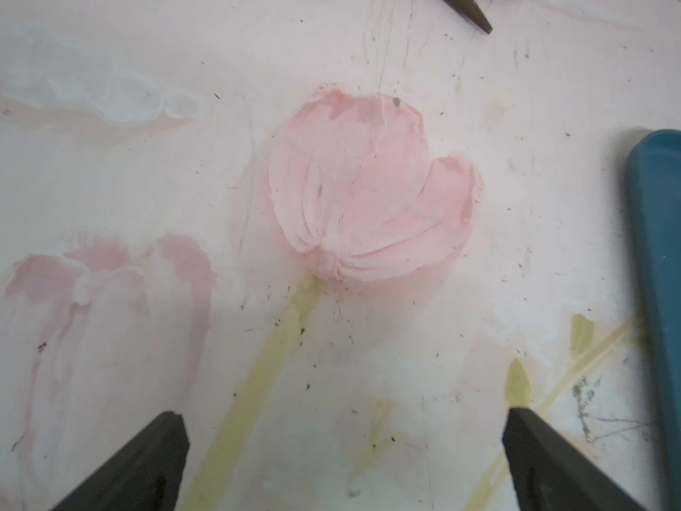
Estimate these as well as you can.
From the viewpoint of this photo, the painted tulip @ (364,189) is 172 millimeters away.
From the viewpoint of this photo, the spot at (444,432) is 141 millimeters away.
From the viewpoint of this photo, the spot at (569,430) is 149 millimeters away.
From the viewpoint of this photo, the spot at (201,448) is 129 millimeters away.
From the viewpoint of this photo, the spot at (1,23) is 175 millimeters away.
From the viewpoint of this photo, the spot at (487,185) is 183 millimeters away.
